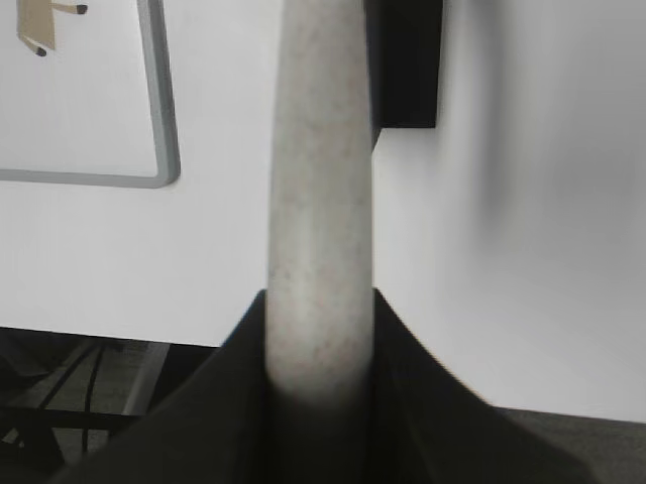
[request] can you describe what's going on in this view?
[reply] a long pale, speckled rounded thing runs down the middle of the view, over a white surface. there's part of a grey-edged white panel with a bit of a tan shape on it at the upper left, and a black blocky object behind the pale thing at the top. the bottom is dark, with what look like cables off to the left.
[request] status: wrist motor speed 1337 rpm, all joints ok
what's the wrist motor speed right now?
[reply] 1337 rpm
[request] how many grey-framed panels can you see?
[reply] just one
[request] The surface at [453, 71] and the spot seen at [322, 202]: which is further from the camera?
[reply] the surface at [453, 71]
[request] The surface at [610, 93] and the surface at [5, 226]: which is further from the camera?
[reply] the surface at [5, 226]
